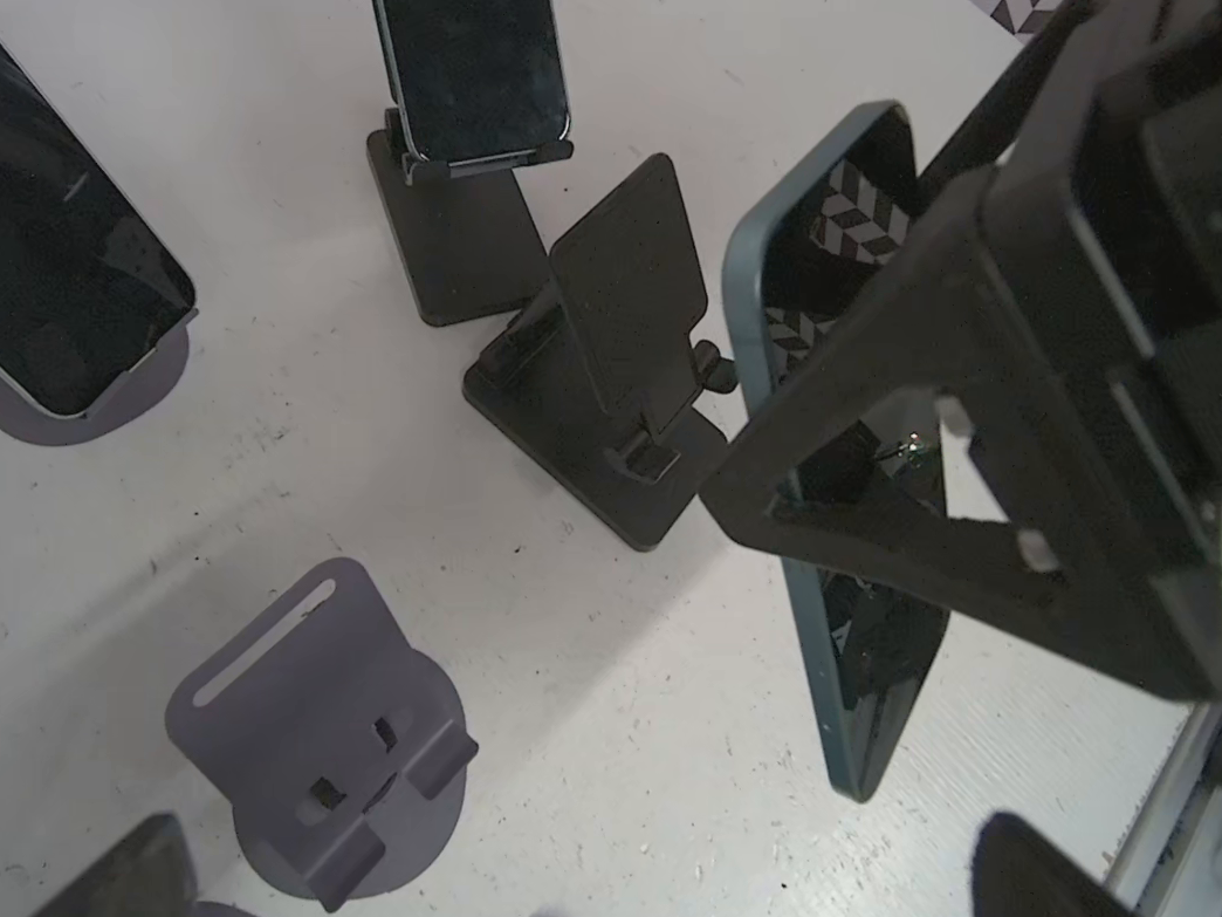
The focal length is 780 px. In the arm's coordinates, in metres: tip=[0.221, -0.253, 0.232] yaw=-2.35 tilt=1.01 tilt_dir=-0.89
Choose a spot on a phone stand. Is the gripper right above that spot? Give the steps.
Phone stand: at (329, 737)
Where the gripper would land: (448, 871)
Error right in the picture: about -0.041 m
Error up in the picture: about 0.030 m
Picture right, in the arm's axes = (cos(yaw), sin(yaw)) = (cos(-2.35), sin(-2.35)) = (-0.703, -0.711)
Picture up, in the arm's axes = (-sin(yaw), cos(yaw)) = (0.711, -0.703)
Move = error right * picture right + error up * picture up = -0.041 * (-0.703, -0.711) + 0.030 * (0.711, -0.703) = (0.050, 0.008) m
Goal = tip + move = (0.221, -0.253) + (0.050, 0.008) = (0.271, -0.245) m
Distance to move = sqrt(0.050^2 + 0.008^2) = 0.051 m
Lined up (within 0.02 m)? 0.051 >= 0.02, so no
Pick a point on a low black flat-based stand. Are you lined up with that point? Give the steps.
Low black flat-based stand: at (461, 225)
Where the gripper would land: (448, 871)
Error right in the picture: about -0.010 m
Error up in the picture: about 0.269 m
Picture right, in the arm's axes = (cos(yaw), sin(yaw)) = (cos(-2.35), sin(-2.35)) = (-0.703, -0.711)
Picture up, in the arm's axes = (-sin(yaw), cos(yaw)) = (0.711, -0.703)
Move = error right * picture right + error up * picture up = -0.010 * (-0.703, -0.711) + 0.269 * (0.711, -0.703) = (0.198, -0.182) m
Goal = tip + move = (0.221, -0.253) + (0.198, -0.182) = (0.419, -0.435) m
Distance to move = sqrt(0.198^2 + (-0.182)^2) = 0.269 m
Lined up (within 0.02 m)? 0.269 >= 0.02, so no
